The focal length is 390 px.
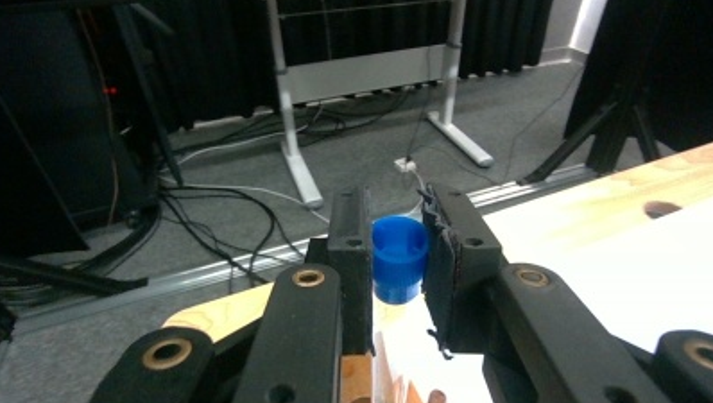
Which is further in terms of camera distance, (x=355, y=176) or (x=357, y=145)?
(x=357, y=145)

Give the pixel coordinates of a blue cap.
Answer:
(396, 258)

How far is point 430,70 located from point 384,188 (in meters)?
0.582

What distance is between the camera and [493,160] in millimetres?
1613

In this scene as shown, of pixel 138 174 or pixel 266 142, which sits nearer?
pixel 138 174

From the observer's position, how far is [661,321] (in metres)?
0.307

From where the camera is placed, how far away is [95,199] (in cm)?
114.4

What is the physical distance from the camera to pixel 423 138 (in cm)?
177.0

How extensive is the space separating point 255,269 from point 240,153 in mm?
710

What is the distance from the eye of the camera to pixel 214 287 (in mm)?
1128

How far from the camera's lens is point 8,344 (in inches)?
39.14

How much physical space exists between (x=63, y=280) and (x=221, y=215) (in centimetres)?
49.2

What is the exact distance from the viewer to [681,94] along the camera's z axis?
1195 millimetres

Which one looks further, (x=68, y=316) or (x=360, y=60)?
(x=360, y=60)

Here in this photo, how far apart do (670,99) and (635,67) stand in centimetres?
15.4

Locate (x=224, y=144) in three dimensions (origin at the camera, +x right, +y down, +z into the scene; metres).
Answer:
(-0.598, -0.260, 1.764)

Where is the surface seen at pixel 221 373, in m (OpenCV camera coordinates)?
(-0.022, 0.028, 0.063)

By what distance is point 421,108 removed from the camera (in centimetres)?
201.6
